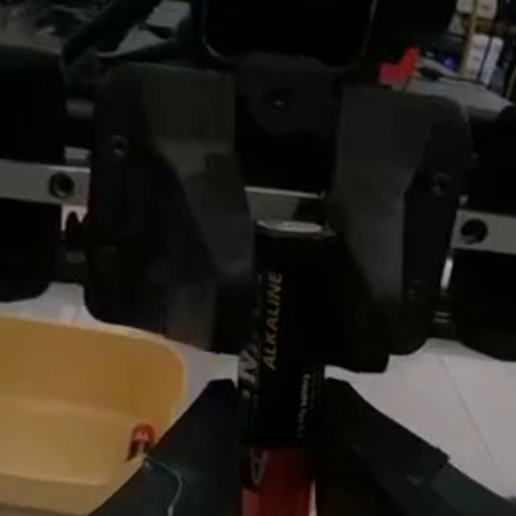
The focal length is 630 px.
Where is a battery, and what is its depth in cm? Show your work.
Position in the image: (279, 354)
Endpoints: (240, 370), (323, 377)
Apparent size = √((323 − 240)² + (377 − 370)²) = 83 px
Real size ≈ 1.2 cm
Distance from the camera = focal length × real size / apparent size = 630 × 1.2 / 83 = 9.1 cm
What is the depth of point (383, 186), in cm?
11.6
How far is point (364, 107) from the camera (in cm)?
13.2
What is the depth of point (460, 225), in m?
0.151
